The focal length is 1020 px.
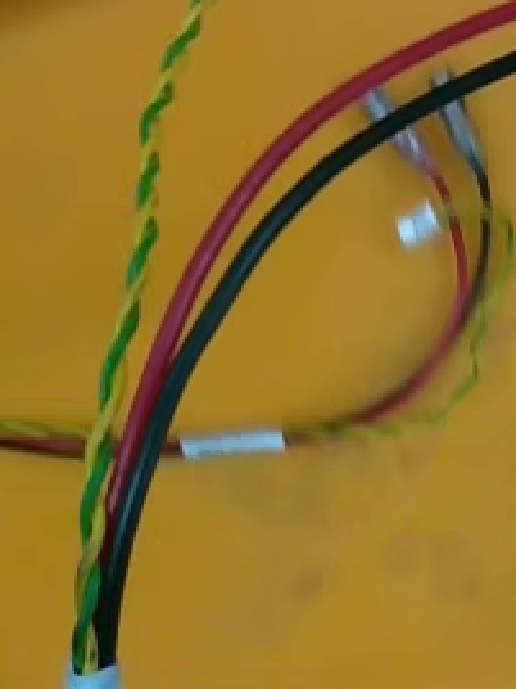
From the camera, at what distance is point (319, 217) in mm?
220

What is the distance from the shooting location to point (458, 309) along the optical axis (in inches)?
8.95

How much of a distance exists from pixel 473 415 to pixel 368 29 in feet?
0.283

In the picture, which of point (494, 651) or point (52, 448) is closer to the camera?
point (52, 448)

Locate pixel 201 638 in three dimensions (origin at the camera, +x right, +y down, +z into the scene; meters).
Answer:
(-0.014, 0.073, 0.249)

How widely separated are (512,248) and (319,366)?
47mm

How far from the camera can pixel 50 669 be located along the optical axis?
0.250m

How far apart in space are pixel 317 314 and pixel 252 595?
7.1 centimetres

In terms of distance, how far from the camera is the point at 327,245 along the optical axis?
0.729 ft

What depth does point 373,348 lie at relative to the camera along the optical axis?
0.229 metres

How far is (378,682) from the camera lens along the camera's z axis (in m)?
0.255

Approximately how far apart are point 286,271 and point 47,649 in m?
0.112

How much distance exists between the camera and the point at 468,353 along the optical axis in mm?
231

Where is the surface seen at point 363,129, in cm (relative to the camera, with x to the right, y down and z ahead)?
(2.1, -4.4, 21.5)

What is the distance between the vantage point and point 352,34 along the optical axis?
21.1 cm

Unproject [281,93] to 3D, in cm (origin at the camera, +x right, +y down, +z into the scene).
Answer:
(0.4, -5.1, 21.3)

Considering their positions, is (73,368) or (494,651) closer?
(73,368)

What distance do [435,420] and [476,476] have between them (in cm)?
1.7

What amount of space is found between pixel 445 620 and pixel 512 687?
0.083 feet

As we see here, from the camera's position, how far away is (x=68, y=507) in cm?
23.7
